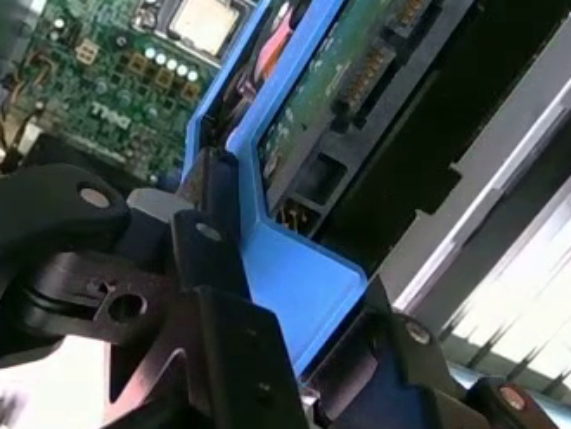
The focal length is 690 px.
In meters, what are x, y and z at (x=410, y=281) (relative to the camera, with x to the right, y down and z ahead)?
(0.061, 0.033, 0.343)

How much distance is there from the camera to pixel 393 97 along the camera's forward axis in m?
0.135

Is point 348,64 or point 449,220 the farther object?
point 449,220

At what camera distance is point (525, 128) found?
0.321m

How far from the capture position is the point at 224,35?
0.420 metres

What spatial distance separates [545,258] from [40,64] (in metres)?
0.393

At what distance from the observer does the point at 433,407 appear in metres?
0.101

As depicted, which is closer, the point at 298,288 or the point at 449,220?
the point at 298,288

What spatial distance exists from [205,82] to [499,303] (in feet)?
0.969

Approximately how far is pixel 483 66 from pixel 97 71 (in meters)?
0.337

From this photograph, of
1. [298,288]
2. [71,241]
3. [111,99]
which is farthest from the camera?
[111,99]

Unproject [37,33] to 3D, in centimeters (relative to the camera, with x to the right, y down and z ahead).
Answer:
(-15.1, -11.0, 41.4)

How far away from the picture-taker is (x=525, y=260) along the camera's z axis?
0.541 meters

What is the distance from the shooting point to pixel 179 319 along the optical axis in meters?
0.097

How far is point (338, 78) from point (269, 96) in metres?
0.034

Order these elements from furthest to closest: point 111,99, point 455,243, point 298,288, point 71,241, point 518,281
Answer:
point 518,281
point 111,99
point 455,243
point 298,288
point 71,241

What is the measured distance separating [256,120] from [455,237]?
0.186 meters

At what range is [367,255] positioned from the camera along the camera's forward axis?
0.145 m

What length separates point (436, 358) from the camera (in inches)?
4.89

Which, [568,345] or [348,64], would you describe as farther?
[568,345]

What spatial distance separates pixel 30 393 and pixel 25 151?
0.241 metres

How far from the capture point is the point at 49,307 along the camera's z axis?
3.98 inches

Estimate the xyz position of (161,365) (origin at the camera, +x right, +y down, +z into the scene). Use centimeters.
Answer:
(-1.8, 2.2, 9.6)
